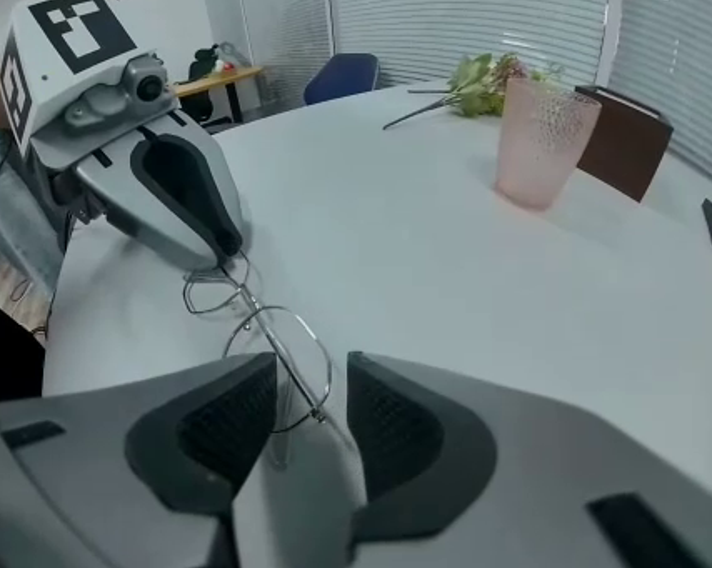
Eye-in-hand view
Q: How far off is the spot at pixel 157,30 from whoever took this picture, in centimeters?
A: 123.0 centimeters
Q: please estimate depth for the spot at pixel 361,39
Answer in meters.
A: 0.755 meters
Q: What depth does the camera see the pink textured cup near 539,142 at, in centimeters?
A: 15.5 centimeters
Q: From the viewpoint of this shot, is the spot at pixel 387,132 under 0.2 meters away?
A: no
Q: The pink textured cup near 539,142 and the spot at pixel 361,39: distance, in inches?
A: 42.9 inches
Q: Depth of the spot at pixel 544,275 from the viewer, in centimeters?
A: 15.9 centimeters
